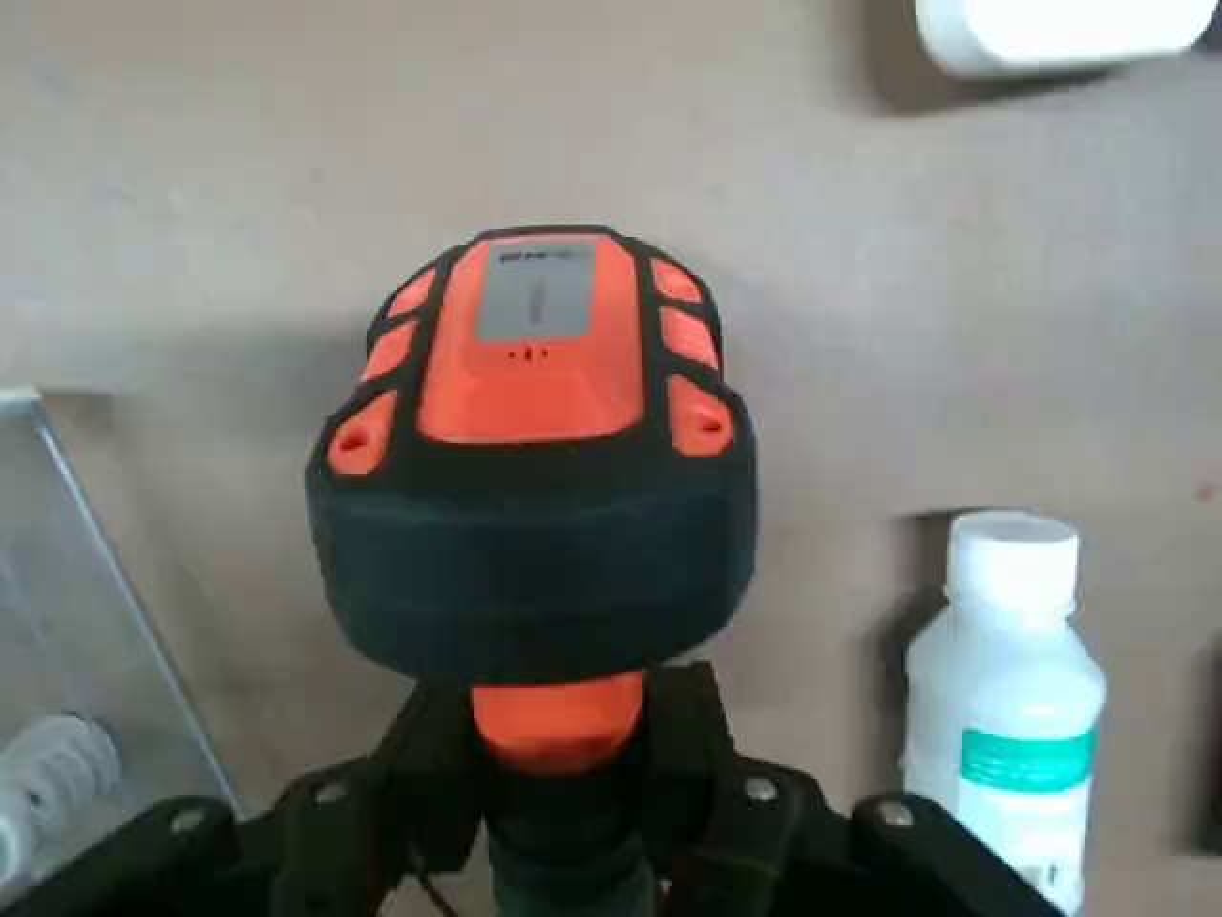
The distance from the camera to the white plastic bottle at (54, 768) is 0.206m.
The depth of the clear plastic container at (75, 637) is 0.218m.
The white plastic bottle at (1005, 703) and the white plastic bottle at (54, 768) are 0.254m apart.
